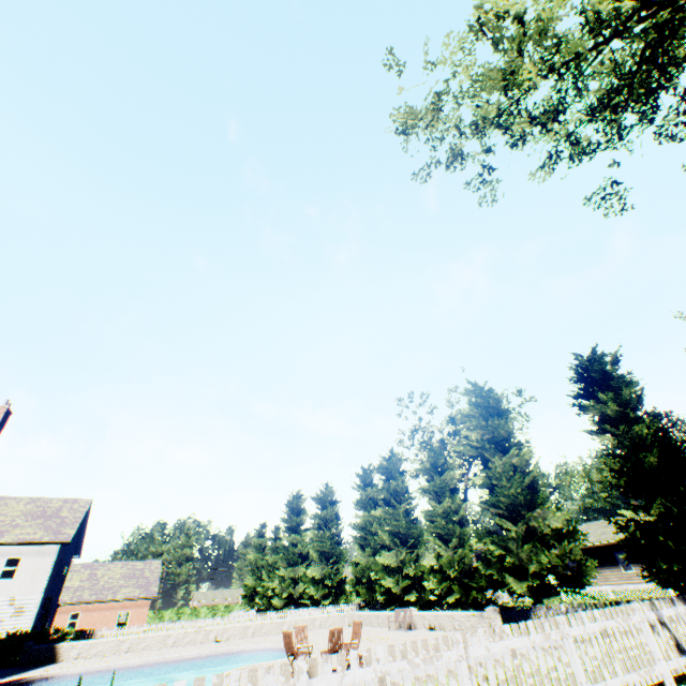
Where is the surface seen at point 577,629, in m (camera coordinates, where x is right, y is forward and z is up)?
(4.52, 6.62, -5.53)

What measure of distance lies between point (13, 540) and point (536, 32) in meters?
42.0

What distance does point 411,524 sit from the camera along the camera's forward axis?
2659 cm

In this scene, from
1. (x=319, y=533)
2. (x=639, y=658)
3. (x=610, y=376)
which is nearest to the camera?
(x=639, y=658)

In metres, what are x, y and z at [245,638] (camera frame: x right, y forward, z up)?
(-6.57, 23.22, -19.99)

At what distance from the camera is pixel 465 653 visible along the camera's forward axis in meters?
5.43

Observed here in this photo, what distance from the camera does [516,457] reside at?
21297 mm

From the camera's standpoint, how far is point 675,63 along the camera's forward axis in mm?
8438

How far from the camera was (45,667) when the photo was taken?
17562mm

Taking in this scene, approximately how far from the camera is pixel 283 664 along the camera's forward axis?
14.4 ft

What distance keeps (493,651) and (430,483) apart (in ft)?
65.8

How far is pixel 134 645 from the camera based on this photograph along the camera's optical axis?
20.7m

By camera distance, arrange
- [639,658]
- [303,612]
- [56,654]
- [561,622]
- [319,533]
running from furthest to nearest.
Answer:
[319,533], [303,612], [56,654], [639,658], [561,622]

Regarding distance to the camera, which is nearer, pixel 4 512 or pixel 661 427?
pixel 661 427

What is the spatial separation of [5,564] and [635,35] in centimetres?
4738

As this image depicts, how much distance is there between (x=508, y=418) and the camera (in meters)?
22.2

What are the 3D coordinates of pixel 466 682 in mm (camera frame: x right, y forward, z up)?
(1862, 5160, -5104)

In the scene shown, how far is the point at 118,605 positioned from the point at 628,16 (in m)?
63.4

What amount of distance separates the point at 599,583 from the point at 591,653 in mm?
36849

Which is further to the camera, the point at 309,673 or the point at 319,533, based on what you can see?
the point at 319,533

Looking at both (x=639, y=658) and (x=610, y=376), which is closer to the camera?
(x=639, y=658)

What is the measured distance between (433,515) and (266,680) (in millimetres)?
21492

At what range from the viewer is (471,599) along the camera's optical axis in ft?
71.3
